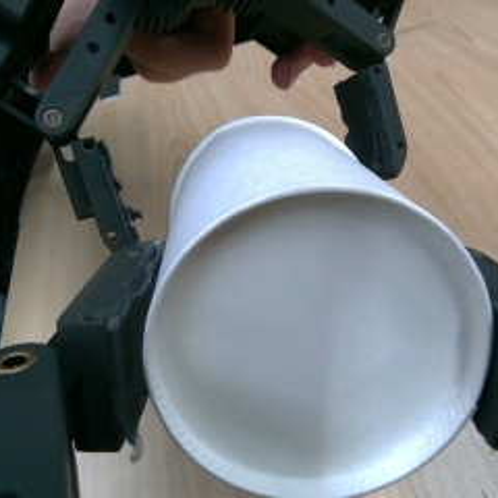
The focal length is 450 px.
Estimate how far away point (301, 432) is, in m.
0.076
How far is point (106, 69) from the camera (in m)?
0.140
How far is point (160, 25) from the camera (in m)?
0.149
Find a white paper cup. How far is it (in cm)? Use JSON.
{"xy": [316, 330], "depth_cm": 7.2}
